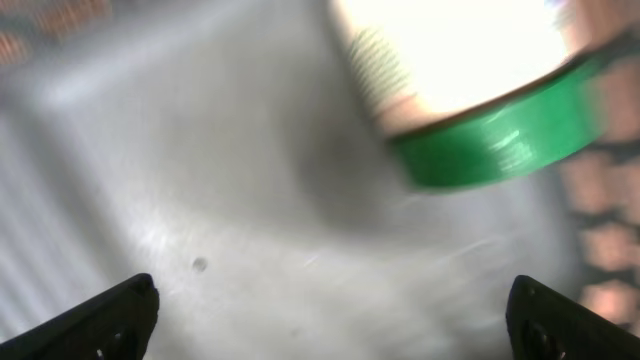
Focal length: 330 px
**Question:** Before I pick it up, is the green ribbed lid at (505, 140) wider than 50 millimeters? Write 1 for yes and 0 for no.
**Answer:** 0

